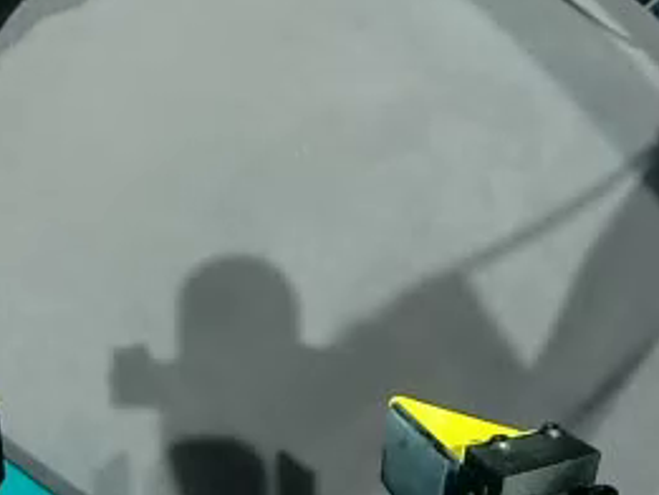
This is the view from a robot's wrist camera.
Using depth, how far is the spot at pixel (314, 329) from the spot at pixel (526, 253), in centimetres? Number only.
16.1
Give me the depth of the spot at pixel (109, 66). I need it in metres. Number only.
0.323
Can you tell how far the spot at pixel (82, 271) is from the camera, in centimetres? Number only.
29.4
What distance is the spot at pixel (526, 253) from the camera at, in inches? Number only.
14.3
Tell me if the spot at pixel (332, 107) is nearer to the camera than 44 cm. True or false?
true
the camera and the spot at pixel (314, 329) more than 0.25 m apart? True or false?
true
